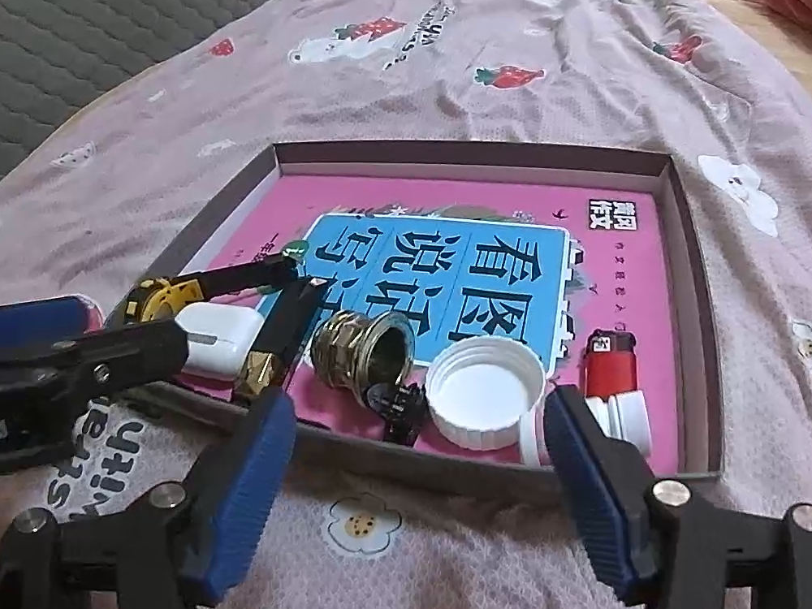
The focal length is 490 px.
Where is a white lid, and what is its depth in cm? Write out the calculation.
Pixel: (484, 381)
Opposite edges: (429, 404), (545, 381)
Size in the image = sqrt((545 - 429)^2 + (404 - 381)^2) = 118 px
Physical size: about 4.9 cm
Distance = focal length * physical size / size in the image = 490 * 4.9 / 118 = 20.3 cm
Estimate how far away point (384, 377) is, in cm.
20.7
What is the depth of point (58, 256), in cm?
32.3
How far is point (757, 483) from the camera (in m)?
0.156
